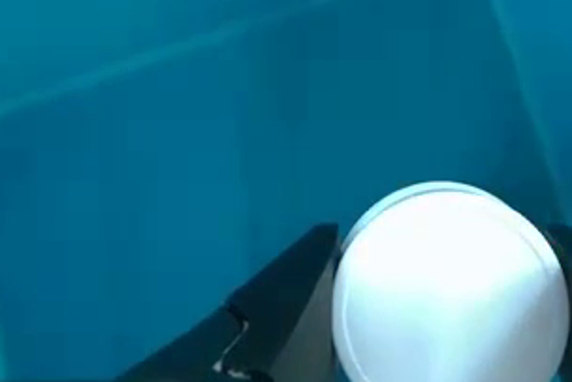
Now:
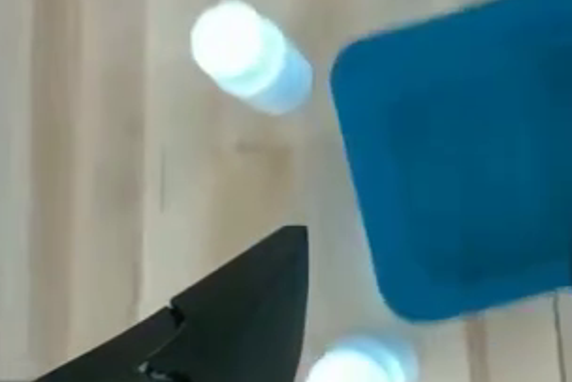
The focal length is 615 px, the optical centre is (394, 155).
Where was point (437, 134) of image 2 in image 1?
[77, 196]
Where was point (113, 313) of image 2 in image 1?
out of view
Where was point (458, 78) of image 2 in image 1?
[116, 92]
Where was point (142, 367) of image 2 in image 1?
on the gripper
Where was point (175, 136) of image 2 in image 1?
out of view
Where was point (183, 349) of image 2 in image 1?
on the gripper
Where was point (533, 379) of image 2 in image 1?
out of view
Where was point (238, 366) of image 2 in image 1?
on the gripper
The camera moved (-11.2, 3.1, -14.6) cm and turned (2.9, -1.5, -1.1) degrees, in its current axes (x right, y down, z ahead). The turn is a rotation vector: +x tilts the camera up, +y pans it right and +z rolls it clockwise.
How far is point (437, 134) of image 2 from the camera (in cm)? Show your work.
Match in image 1: (77, 196)
Lens distortion: small
Without the rotation = (77, 196) rotated by (-2.9, 1.5, 1.1) degrees = (95, 221)
Disparity in x = 95 - 437 = -342 px
Pixels from centre = 95 - 394 = -299 px
Depth = (focal length * move right - pixels from centre * move ahead) / disparity = (615 * (-11.2) - (-299) * (-14.6)) / (-342) = (-6888 - 4365.4) / (-342) = -11253.4 / (-342) = 32.9 cm
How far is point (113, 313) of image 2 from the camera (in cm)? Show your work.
Match in image 1: out of view, so can't triangulate
Estimated depth ~ 34.3 cm
